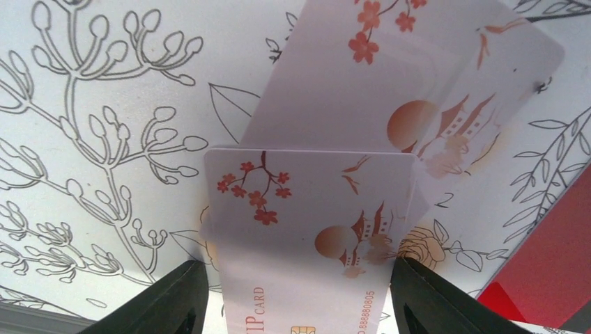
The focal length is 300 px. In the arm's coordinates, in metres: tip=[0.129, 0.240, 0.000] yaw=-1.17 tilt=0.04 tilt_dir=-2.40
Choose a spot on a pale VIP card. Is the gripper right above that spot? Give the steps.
Pale VIP card: pixel (309, 224)
Where the gripper would land: (302, 275)
Gap right in the image ~ 0.002 m
Gap up in the image ~ 0.021 m
Image right, in the arm's axes = (cos(yaw), sin(yaw)) = (cos(-1.17), sin(-1.17)) = (0.390, -0.921)
Image up, in the arm's axes = (-sin(yaw), cos(yaw)) = (0.921, 0.390)
Move = gap right * image right + gap up * image up = 0.002 * (0.390, -0.921) + 0.021 * (0.921, 0.390) = (0.020, 0.006) m
Target = tip + move = (0.129, 0.240) + (0.020, 0.006) = (0.149, 0.246) m
Distance to move = sqrt(0.020**2 + 0.006**2) = 0.021 m
Lined up (within 0.02 m)? 0.021 >= 0.02, so no
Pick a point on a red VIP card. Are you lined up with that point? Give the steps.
Red VIP card: pixel (536, 292)
Where the gripper would land: (302, 275)
Gap right in the image ~ 0.077 m
Gap up in the image ~ -0.011 m
Image right, in the arm's axes = (cos(yaw), sin(yaw)) = (cos(-1.17), sin(-1.17)) = (0.390, -0.921)
Image up, in the arm's axes = (-sin(yaw), cos(yaw)) = (0.921, 0.390)
Move = gap right * image right + gap up * image up = 0.077 * (0.390, -0.921) + (-0.011) * (0.921, 0.390) = (0.020, -0.075) m
Target = tip + move = (0.129, 0.240) + (0.020, -0.075) = (0.149, 0.165) m
Distance to move = sqrt(0.020**2 + (-0.075)**2) = 0.078 m
Lined up (within 0.02 m)? 0.078 >= 0.02, so no
